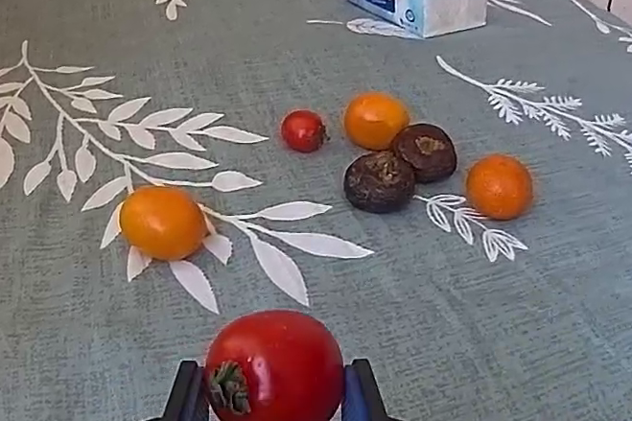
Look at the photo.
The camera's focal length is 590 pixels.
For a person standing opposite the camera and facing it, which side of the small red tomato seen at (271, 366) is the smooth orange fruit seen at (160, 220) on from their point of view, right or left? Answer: Right
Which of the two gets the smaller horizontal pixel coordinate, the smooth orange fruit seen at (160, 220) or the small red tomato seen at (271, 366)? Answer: The smooth orange fruit
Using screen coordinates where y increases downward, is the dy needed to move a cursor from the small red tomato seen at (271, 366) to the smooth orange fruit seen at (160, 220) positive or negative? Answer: Negative
